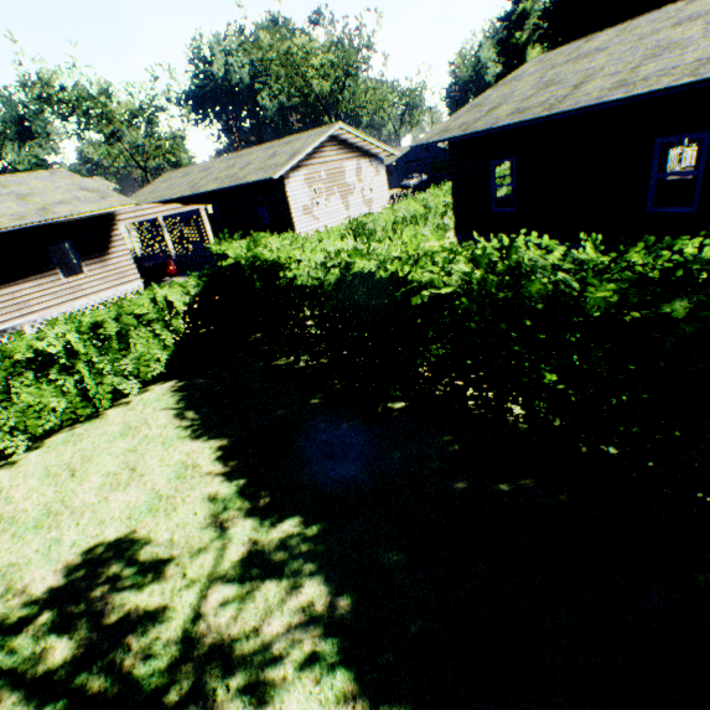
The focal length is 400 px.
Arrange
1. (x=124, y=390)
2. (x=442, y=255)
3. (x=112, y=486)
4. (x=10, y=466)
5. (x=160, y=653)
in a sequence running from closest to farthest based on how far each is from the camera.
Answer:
(x=160, y=653) < (x=442, y=255) < (x=112, y=486) < (x=10, y=466) < (x=124, y=390)

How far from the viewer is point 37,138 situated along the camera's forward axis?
72818 mm

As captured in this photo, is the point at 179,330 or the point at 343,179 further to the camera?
the point at 343,179

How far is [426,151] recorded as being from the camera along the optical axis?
2316 inches

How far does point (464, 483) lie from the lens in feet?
18.2

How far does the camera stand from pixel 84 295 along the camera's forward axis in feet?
58.5

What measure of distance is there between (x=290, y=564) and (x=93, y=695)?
220 centimetres

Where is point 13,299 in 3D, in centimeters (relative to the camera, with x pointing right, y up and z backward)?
(-1370, 223, -1590)

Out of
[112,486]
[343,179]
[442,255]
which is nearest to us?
[442,255]

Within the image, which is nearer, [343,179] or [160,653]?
[160,653]

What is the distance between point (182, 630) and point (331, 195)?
25.0 meters

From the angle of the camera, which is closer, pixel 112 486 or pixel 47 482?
pixel 112 486

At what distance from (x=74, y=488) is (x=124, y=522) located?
1.77 meters

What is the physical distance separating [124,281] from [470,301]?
19318 mm

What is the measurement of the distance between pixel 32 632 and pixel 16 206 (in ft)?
58.5

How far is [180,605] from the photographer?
463cm

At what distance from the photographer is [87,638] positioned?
4.46 metres

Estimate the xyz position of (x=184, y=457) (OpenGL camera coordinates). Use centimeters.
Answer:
(-316, -190, -731)

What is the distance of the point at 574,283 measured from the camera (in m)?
4.02

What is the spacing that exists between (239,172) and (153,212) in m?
7.47

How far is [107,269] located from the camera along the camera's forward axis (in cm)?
1839

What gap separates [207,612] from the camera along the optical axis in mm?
4489

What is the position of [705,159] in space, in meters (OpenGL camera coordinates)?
(7.33, 4.09, -8.34)
